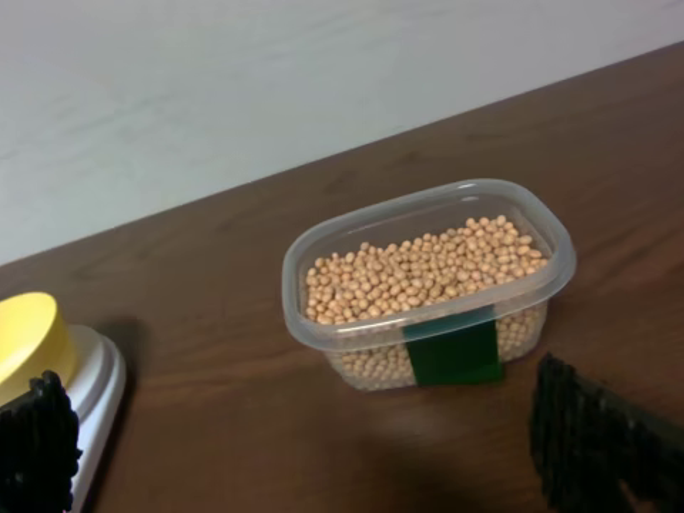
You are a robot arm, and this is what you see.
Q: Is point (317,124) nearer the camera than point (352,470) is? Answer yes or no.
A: no
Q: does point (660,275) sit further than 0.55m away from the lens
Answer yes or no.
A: no
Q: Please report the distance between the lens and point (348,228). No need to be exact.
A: Looks like 0.32m.
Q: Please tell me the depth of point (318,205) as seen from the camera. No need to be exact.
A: Maybe 0.51m.
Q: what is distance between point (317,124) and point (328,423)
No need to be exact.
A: Around 0.40m.
